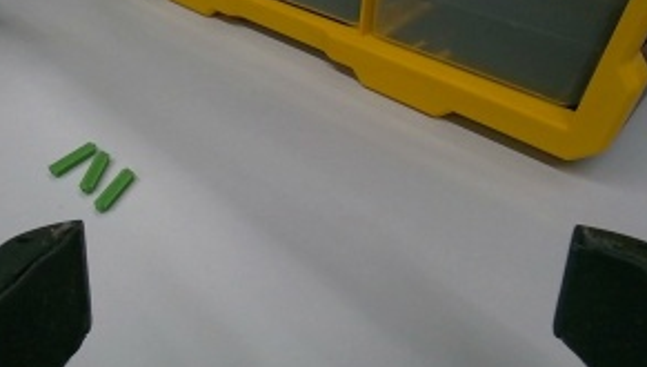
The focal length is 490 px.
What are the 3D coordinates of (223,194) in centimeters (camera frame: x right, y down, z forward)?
(-4.7, 0.5, 22.1)

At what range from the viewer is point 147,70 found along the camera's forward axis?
30.1cm

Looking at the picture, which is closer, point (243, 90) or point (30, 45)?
point (243, 90)

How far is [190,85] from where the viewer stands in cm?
28.8

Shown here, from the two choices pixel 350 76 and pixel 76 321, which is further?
pixel 350 76

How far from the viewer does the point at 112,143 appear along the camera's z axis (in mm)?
247

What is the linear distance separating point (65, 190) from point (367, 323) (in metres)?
0.15

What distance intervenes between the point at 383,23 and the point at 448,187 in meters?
0.10

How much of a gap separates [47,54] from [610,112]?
328 millimetres

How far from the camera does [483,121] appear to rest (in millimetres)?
250

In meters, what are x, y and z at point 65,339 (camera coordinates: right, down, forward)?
(-0.045, 0.027, 0.078)

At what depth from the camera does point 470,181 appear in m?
0.23

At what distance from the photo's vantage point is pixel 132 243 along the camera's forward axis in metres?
0.20

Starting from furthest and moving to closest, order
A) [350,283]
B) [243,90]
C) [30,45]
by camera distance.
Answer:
1. [30,45]
2. [243,90]
3. [350,283]

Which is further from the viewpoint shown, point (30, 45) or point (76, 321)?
point (30, 45)

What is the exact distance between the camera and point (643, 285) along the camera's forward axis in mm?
70

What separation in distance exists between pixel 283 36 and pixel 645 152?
218 mm

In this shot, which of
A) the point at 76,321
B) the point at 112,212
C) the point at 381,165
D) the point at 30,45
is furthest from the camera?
the point at 30,45

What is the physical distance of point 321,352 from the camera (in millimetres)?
166

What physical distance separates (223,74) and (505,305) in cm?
20.6

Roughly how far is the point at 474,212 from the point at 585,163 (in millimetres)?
67

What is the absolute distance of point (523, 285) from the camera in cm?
19.0

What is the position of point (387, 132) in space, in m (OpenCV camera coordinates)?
(0.033, -0.026, 0.258)
